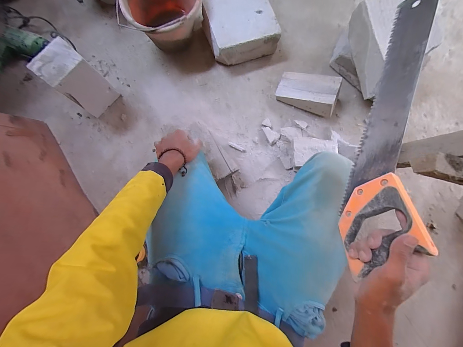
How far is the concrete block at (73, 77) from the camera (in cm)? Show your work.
Endpoints: (42, 50), (105, 110)
Actual span ≈ 28.6 cm
Apparent span = √((105 - 42)² + (110 - 50)²) = 87 px
Focal length ≈ 210 px
Depth = focal length × actual span / apparent span = 210 × 28.6 / 87 = 69.0 cm
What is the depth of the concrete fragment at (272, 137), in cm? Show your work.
Endpoints: (263, 126), (272, 144)
Actual span ≈ 7.3 cm
Apparent span = √((272 - 263)² + (144 - 126)²) = 20 px
Depth = focal length × actual span / apparent span = 210 × 7.3 / 20 = 76.7 cm
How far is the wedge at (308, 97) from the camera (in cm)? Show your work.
Endpoints: (280, 80), (337, 99)
Actual span ≈ 21.6 cm
Apparent span = √((337 - 280)² + (99 - 80)²) = 60 px
Depth = focal length × actual span / apparent span = 210 × 21.6 / 60 = 75.6 cm
